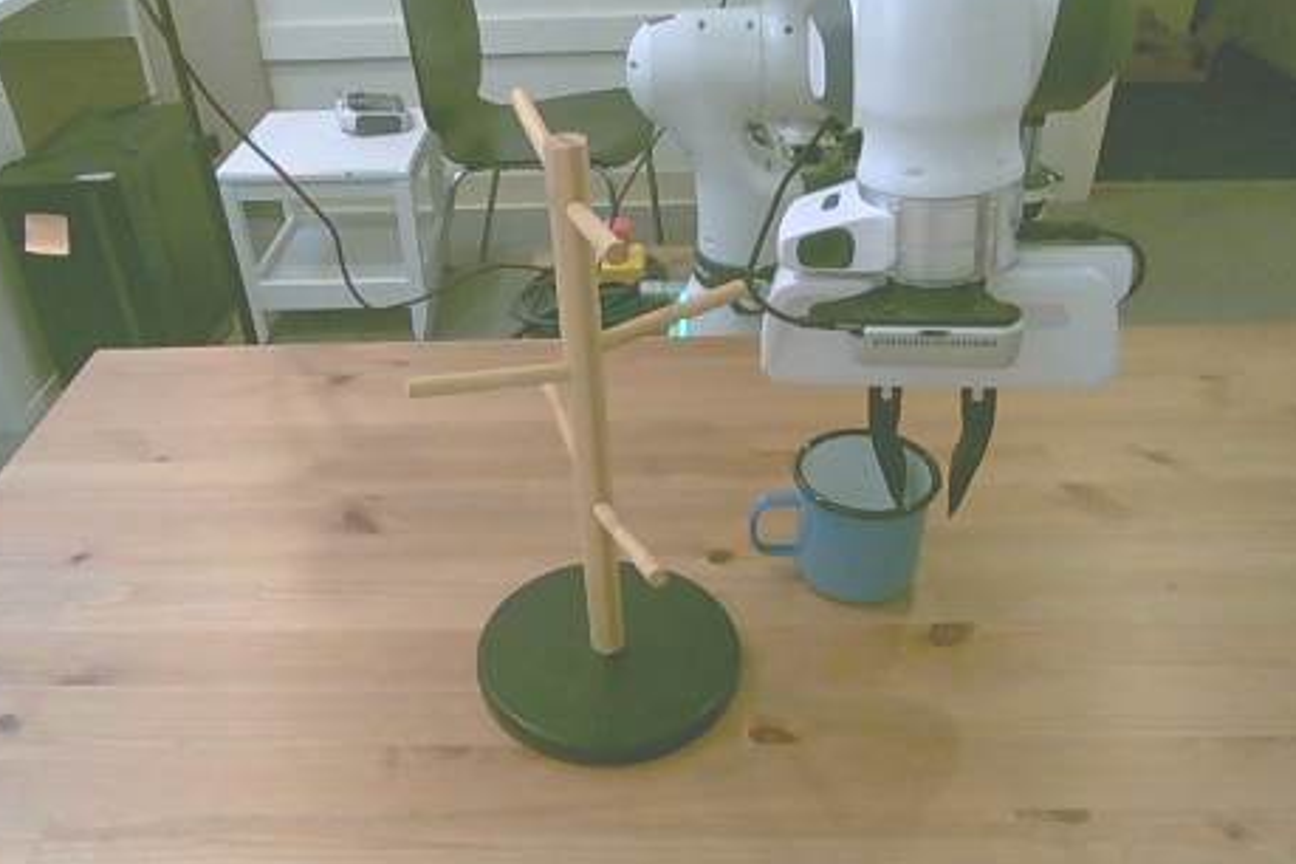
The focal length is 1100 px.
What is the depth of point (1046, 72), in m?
0.61
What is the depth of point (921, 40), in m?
0.52
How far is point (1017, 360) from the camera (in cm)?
61.8
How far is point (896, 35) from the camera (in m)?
0.53
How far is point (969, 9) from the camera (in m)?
0.51
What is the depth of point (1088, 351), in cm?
60.5
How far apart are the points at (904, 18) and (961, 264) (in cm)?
12.9
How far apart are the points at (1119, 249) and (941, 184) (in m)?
0.11
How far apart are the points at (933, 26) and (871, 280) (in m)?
0.14
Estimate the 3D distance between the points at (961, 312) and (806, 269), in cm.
9.2
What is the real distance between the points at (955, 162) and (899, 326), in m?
0.11
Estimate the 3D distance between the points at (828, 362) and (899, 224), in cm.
10.4
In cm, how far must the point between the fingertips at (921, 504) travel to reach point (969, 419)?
7.6
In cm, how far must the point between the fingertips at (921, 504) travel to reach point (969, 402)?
8.7
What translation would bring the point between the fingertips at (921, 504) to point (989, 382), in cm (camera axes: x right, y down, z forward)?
1.7, -7.5, -7.4
